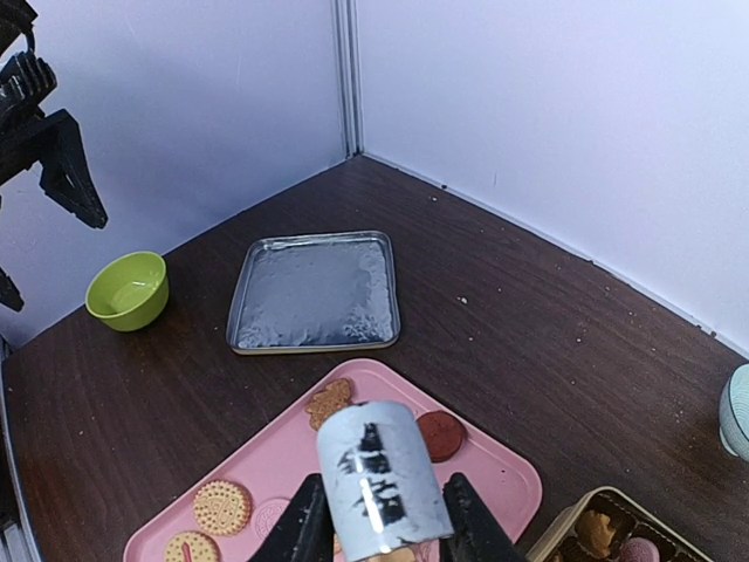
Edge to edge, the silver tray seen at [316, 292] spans nineteen centimetres.
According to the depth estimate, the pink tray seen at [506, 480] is twenty-nine centimetres from the camera.
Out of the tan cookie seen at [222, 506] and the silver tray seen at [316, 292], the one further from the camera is the silver tray.
